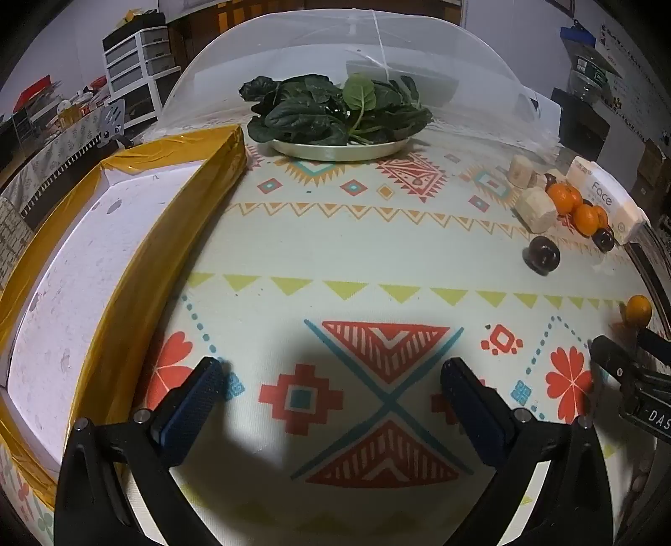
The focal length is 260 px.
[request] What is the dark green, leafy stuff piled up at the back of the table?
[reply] Leafy greens, like spinach
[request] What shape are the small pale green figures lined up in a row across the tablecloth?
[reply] Triangles
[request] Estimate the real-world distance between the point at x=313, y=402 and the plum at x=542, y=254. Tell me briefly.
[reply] I get 0.176 m.
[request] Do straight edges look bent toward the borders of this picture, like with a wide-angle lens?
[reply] Yes, they look curved
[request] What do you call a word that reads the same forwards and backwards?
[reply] A palindrome
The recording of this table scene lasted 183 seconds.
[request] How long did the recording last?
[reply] 183 seconds
